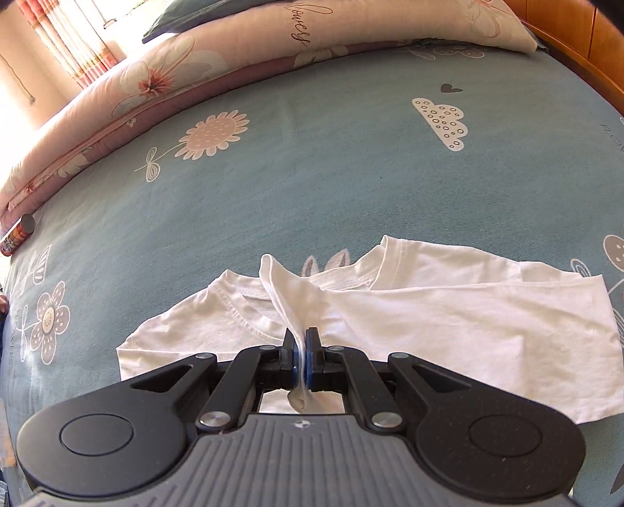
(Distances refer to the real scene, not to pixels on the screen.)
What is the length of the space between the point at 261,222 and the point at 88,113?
59.7 cm

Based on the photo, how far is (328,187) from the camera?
33.5 centimetres

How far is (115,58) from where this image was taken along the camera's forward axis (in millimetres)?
1386

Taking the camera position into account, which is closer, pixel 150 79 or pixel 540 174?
pixel 540 174

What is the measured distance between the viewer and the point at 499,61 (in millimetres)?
393

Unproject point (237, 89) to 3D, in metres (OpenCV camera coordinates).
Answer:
(-0.144, -0.398, 0.549)

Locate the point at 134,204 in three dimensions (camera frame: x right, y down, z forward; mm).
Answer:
(-291, -110, 439)

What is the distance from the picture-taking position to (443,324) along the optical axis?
0.207 meters

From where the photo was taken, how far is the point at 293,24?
41.1cm

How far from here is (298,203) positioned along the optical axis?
33.6cm

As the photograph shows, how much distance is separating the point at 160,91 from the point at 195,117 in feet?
0.364

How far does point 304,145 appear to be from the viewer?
38.4cm

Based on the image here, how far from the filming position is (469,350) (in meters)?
0.206

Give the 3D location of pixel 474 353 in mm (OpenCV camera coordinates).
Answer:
(143, 71, 204)

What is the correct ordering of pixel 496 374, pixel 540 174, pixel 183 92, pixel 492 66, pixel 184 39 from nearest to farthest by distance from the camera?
1. pixel 496 374
2. pixel 540 174
3. pixel 492 66
4. pixel 184 39
5. pixel 183 92

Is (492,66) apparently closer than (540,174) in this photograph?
No

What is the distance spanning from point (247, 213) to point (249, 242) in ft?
0.145

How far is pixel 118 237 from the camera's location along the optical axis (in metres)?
0.411

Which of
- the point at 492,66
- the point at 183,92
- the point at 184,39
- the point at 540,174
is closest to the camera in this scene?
the point at 540,174

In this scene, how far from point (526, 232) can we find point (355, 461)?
312mm

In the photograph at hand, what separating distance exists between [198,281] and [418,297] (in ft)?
0.777

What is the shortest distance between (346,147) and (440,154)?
12.5cm
